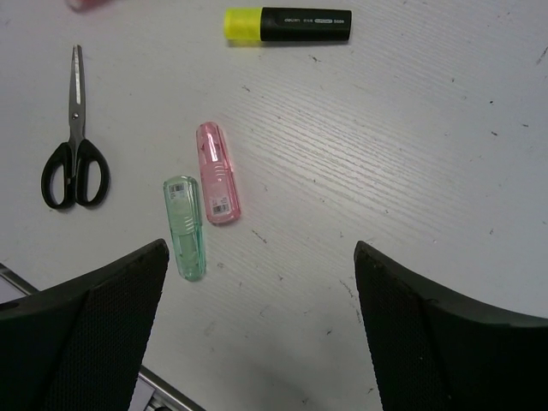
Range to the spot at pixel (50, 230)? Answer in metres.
0.305 m
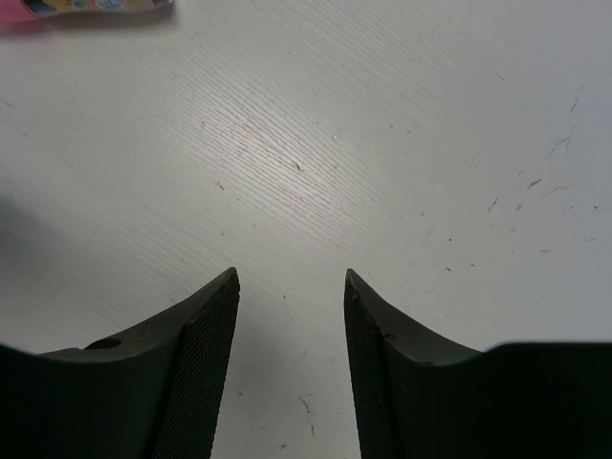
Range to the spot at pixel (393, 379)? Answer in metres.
0.066 m
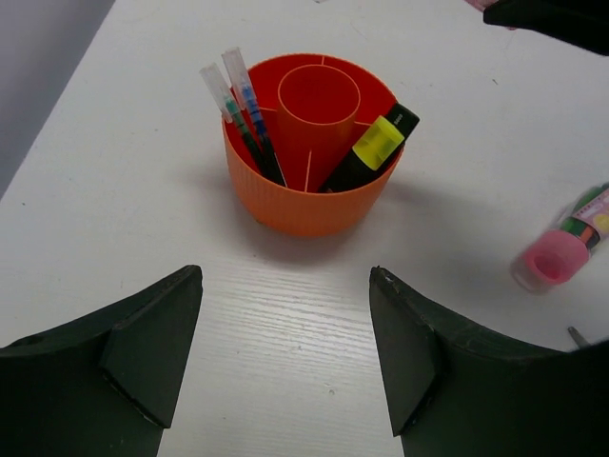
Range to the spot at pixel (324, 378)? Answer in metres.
0.301 m
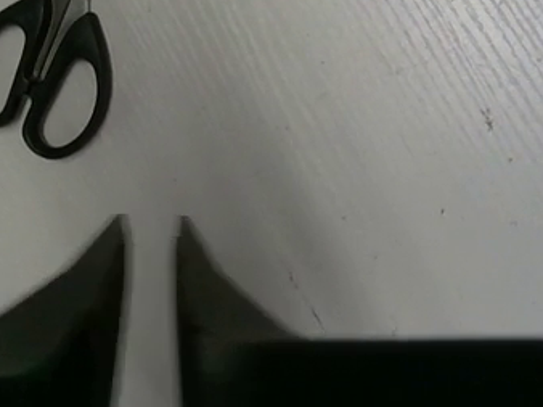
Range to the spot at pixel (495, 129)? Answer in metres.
0.235 m
